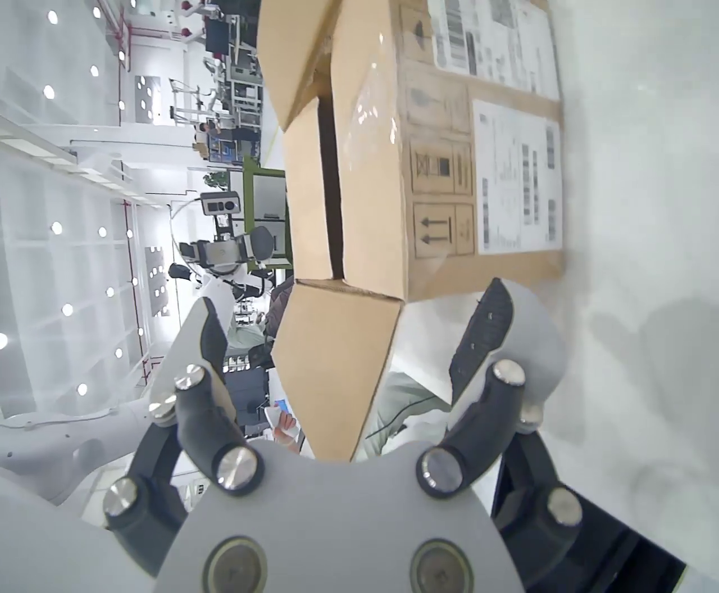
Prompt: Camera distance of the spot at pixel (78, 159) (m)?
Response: Around 4.700 m

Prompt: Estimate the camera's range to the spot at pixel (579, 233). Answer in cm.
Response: Around 19.8 cm

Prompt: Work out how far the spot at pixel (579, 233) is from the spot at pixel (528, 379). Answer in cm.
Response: Around 18.9 cm

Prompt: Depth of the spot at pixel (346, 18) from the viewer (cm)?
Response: Around 18.4 cm

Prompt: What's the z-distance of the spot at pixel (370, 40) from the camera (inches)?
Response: Around 6.3 in

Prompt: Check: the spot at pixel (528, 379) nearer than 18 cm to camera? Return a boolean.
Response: True

